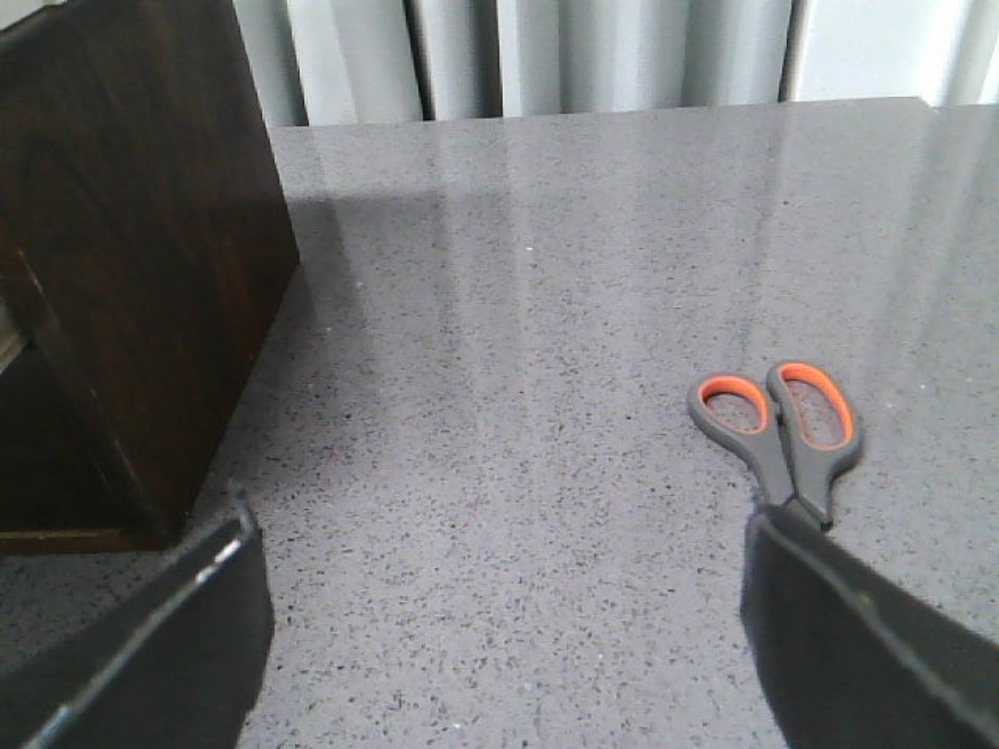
can u tell if the scissors is left or right of gripper
Answer: right
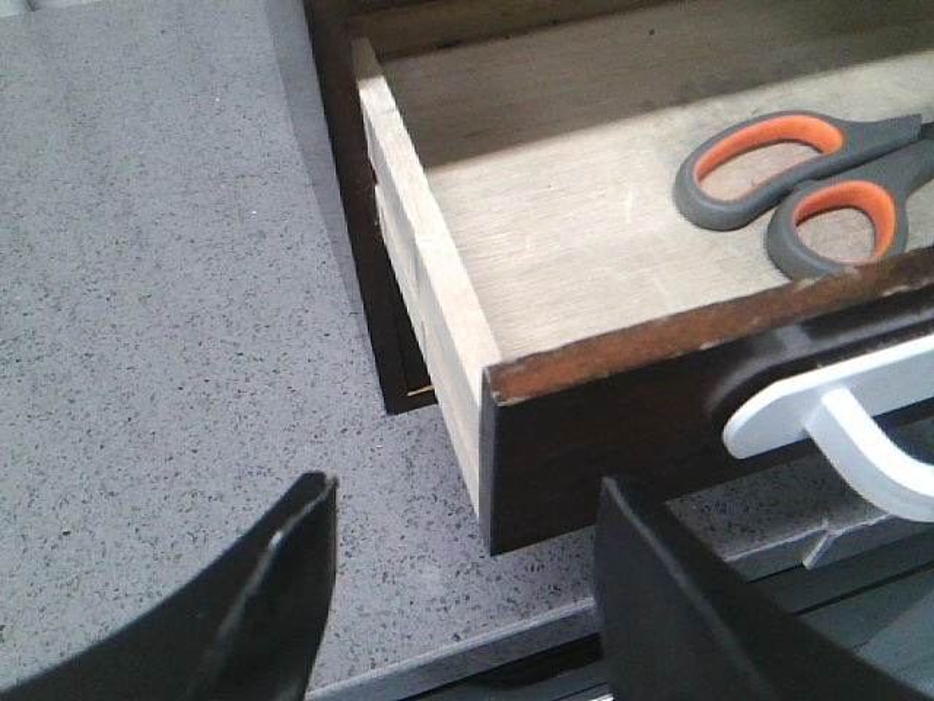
can u tell if the drawer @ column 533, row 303 is left or right of gripper
Answer: right
